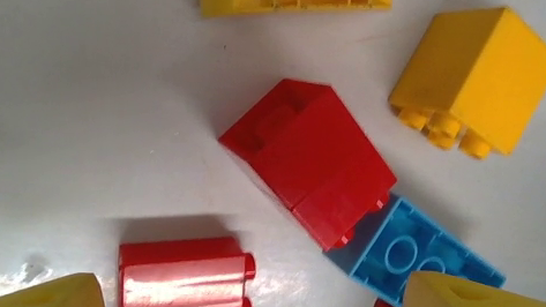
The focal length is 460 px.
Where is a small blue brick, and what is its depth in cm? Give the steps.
Location: (397, 242)
Edge pixels: (388, 301), (443, 230)
Apparent span = sqrt((443 - 388)^2 + (301 - 230)^2) = 90 px
Actual span: about 3.1 cm
Distance = focal length * actual span / apparent span = 460 * 3.1 / 90 = 15.8 cm
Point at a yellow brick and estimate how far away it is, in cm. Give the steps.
Location: (477, 76)
Edge pixels: (438, 146), (513, 12)
Apparent span = sqrt((513 - 438)^2 + (146 - 12)^2) = 154 px
Actual span: about 5.1 cm
Distance = focal length * actual span / apparent span = 460 * 5.1 / 154 = 15.2 cm
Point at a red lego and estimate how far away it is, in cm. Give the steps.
Location: (184, 304)
Edge pixels: (119, 303), (244, 294)
Apparent span = sqrt((244 - 119)^2 + (303 - 294)^2) = 125 px
Actual span: about 3.8 cm
Distance = focal length * actual span / apparent span = 460 * 3.8 / 125 = 14.0 cm
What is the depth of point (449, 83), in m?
0.145
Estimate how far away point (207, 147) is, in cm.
14.9
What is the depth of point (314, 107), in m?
0.124
